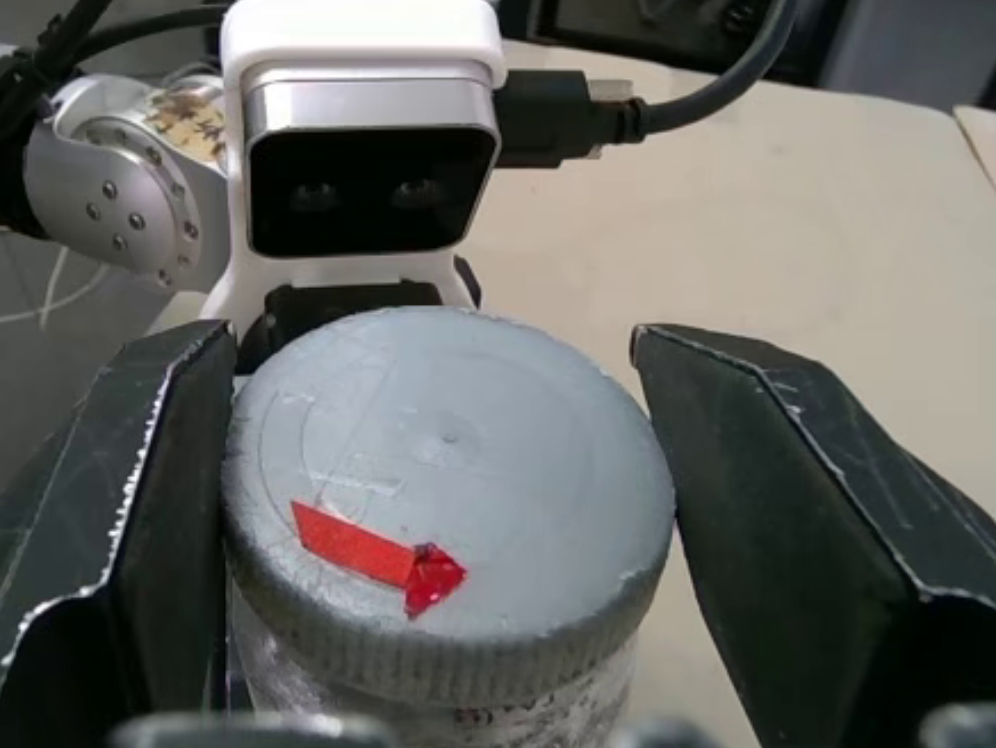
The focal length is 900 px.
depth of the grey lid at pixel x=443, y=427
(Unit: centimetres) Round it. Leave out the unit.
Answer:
9
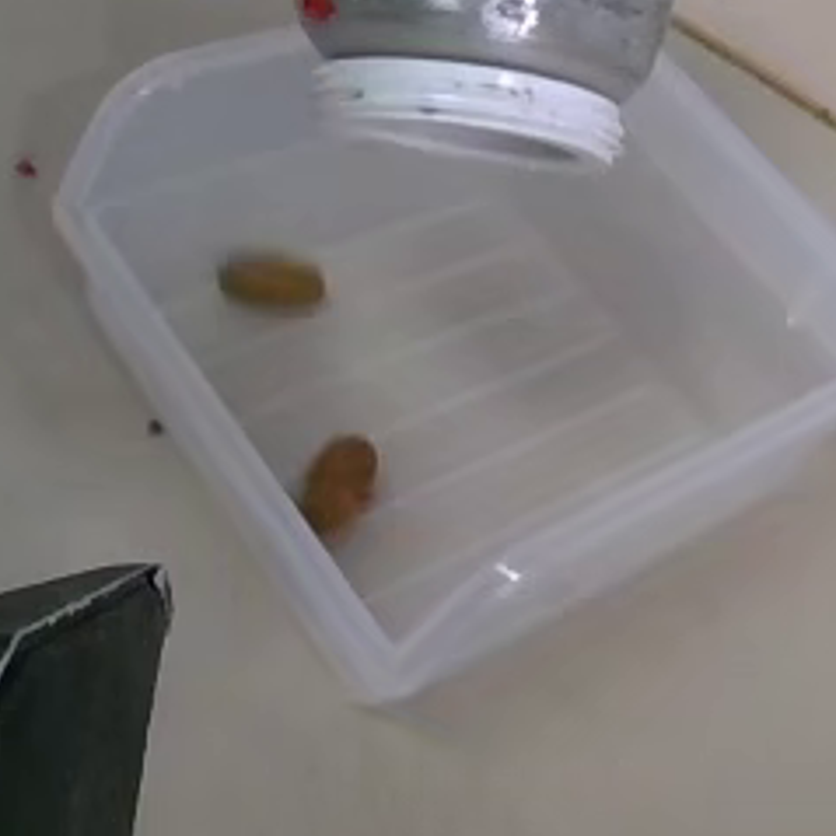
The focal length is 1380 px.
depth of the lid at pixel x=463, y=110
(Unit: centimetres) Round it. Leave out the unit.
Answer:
16
